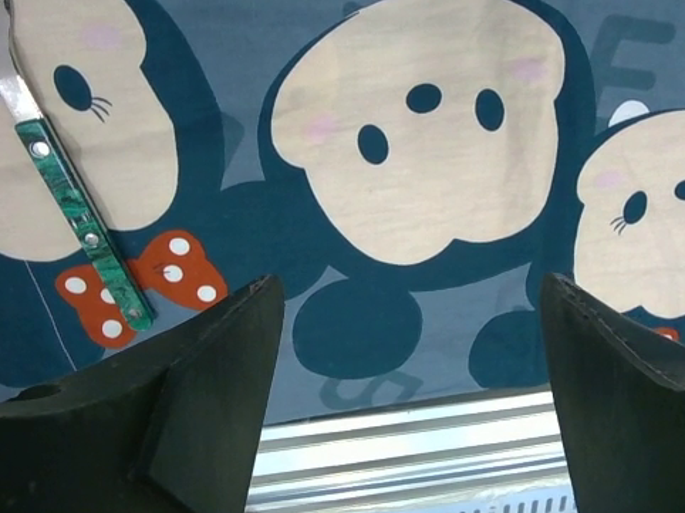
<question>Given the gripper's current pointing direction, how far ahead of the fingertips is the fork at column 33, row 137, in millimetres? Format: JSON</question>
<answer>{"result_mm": 93}</answer>
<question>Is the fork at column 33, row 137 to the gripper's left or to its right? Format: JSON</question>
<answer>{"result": "left"}</answer>
